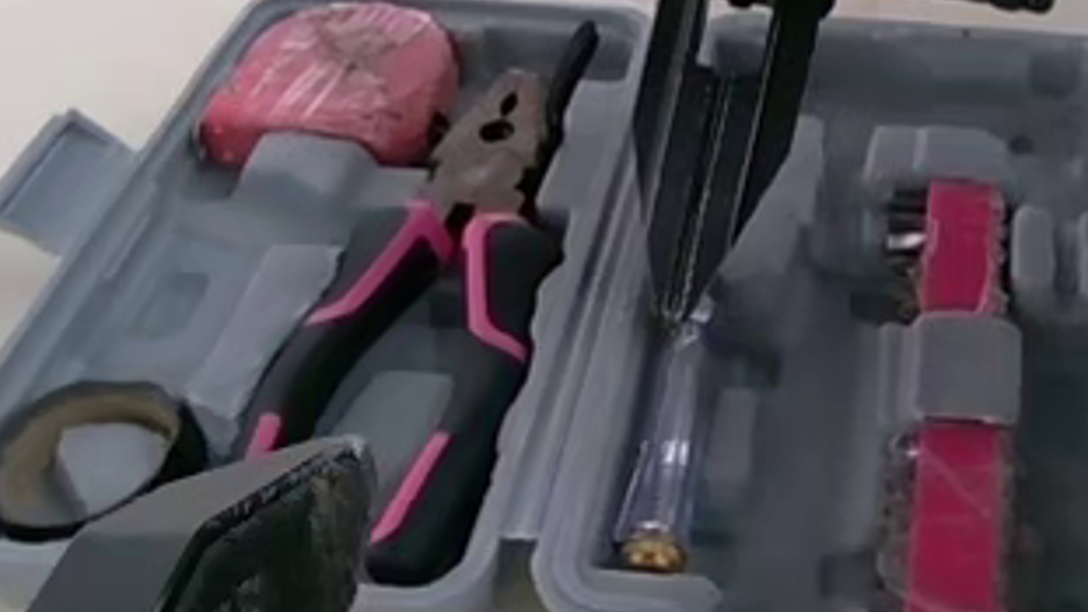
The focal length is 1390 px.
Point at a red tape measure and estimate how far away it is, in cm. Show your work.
Location: (320, 82)
Opposite edges: (217, 87), (455, 82)
Span in the image = sqrt((455 - 217)^2 + (87 - 82)^2) = 238 px
Physical span ≈ 5.8 cm
Distance = focal length * physical span / span in the image = 1390 * 5.8 / 238 = 33.9 cm
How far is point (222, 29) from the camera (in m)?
0.388
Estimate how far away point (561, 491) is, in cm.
25.4
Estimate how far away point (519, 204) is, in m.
0.311
